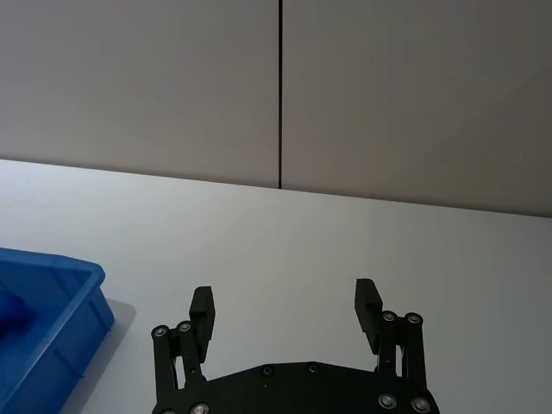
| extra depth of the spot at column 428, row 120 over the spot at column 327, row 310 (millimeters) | 55 |
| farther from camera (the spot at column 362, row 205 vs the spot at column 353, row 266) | spot at column 362, row 205 |
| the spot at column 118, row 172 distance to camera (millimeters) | 561 |
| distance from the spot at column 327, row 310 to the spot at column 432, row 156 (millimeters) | 242 |
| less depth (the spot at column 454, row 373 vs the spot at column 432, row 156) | spot at column 454, row 373 |
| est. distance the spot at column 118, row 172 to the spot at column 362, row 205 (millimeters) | 395 |
